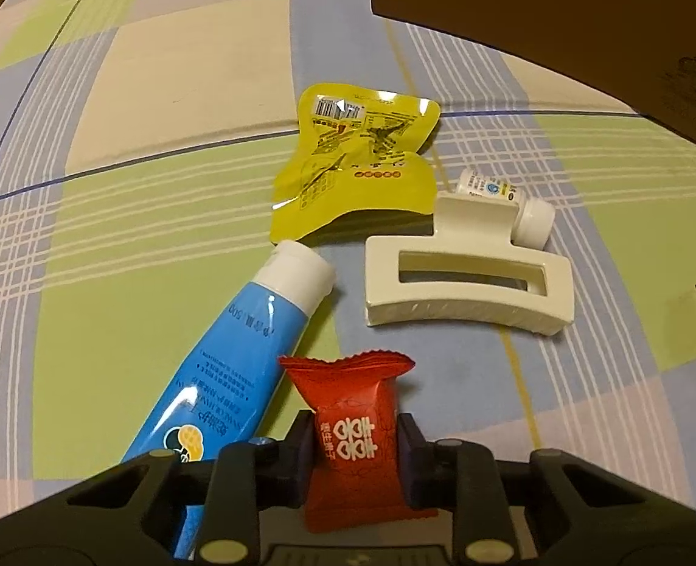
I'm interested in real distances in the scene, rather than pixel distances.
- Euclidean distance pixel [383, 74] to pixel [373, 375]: 205 millimetres.
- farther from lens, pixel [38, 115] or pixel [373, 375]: Pixel [38, 115].
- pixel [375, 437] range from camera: 135 millimetres.
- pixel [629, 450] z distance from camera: 161 millimetres.
